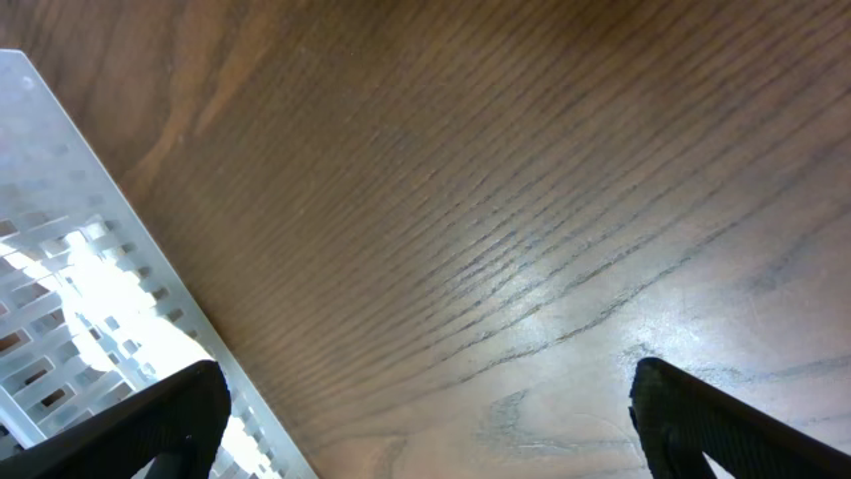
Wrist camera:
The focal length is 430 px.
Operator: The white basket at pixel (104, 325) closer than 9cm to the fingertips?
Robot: No
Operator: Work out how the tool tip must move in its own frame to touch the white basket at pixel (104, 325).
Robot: 14.7cm to the left; 4.7cm down; 8.9cm forward
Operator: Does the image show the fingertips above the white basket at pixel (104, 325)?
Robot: No
